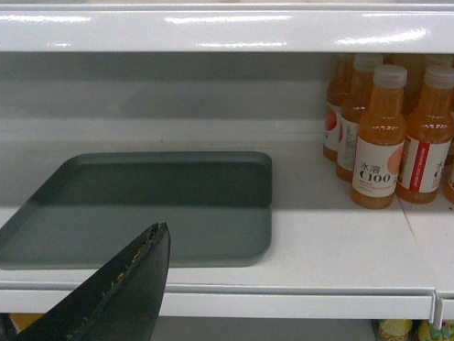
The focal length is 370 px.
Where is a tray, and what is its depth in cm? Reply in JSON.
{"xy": [223, 191], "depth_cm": 55.7}
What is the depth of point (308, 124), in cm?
68.7
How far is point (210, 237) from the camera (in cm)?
46.5
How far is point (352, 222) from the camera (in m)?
0.505
